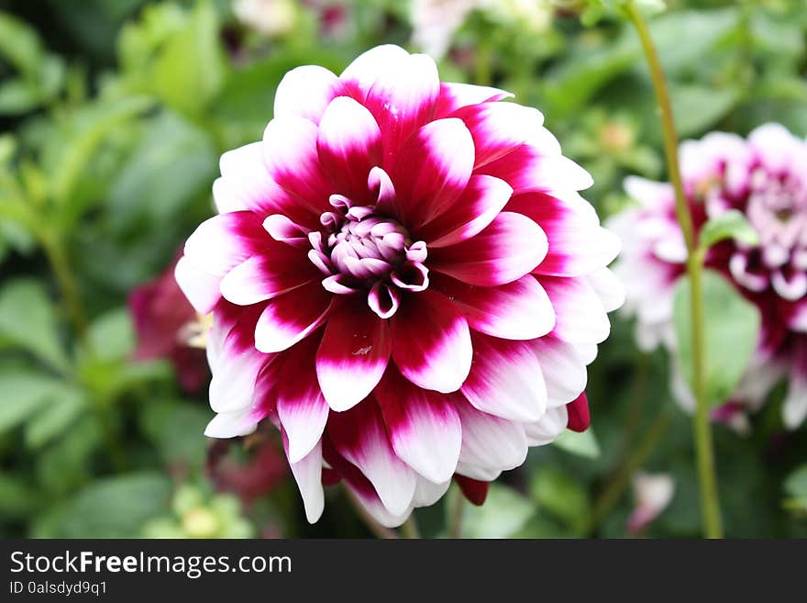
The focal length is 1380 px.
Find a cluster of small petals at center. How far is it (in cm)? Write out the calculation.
Location: (368, 256)
Endpoints: (320, 222), (417, 291)
Apparent span = √((417 - 320)² + (291 - 222)²) = 119 px
True span ≈ 2.8 cm
Distance from the camera = focal length · true span / apparent span = 1380 · 2.8 / 119 = 32.5 cm
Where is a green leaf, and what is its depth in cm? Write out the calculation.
Location: (108, 508)
Endpoints: (33, 532), (169, 488)
Apparent span = √((169 - 33)² + (532 - 488)²) = 143 px
True span ≈ 5.1 cm
Distance from the camera = focal length · true span / apparent span = 1380 · 5.1 / 143 = 49.2 cm
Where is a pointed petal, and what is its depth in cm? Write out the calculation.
Location: (502, 307)
Endpoints: (433, 285), (554, 318)
Apparent span = √((554 - 433)² + (318 - 285)²) = 125 px
True span ≈ 2.8 cm
Distance from the camera = focal length · true span / apparent span = 1380 · 2.8 / 125 = 30.9 cm
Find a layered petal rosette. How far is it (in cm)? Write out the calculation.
Location: (400, 284)
Endpoints: (378, 50), (422, 505)
Apparent span = √((422 - 378)² + (505 - 50)²) = 457 px
True span ≈ 10.6 cm
Distance from the camera = focal length · true span / apparent span = 1380 · 10.6 / 457 = 32.0 cm
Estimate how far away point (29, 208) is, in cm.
53.2
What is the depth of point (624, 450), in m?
0.518
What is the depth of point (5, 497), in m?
0.525
